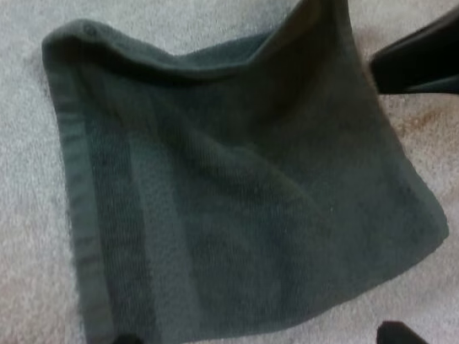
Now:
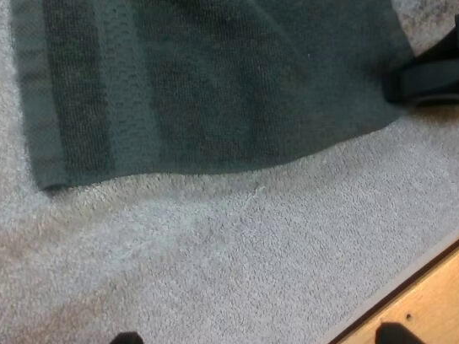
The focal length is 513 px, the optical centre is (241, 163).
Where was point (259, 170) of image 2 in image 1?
[292, 327]
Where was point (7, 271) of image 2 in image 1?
out of view
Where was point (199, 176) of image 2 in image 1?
[237, 338]
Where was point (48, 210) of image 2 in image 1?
out of view
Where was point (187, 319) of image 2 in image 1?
out of view
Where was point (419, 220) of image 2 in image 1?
out of view
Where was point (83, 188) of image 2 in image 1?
out of view
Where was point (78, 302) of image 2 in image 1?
out of view
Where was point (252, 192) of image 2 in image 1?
out of view
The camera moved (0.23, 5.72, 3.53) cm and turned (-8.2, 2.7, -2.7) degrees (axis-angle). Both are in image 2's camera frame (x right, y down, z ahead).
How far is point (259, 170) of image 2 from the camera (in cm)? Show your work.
In image 1: (292, 327)
Lens distortion: small
Without the rotation = (292, 327) rotated by (8.2, -2.7, 2.7) degrees = (261, 250)
Disparity in y = 250 - 170 = 80 px
Pixels from centre = 250 - 163 = 87 px
Depth = (focal length * move down - pixels from centre * move ahead) / disparity = (513 * 5.72 - 87 * 3.53) / 80 = (2934.36 - 307.11) / 80 = 2627.25 / 80 = 32.8 cm
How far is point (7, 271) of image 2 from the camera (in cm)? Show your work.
In image 1: out of view, so can't triangulate
Depth ~ 27.4 cm
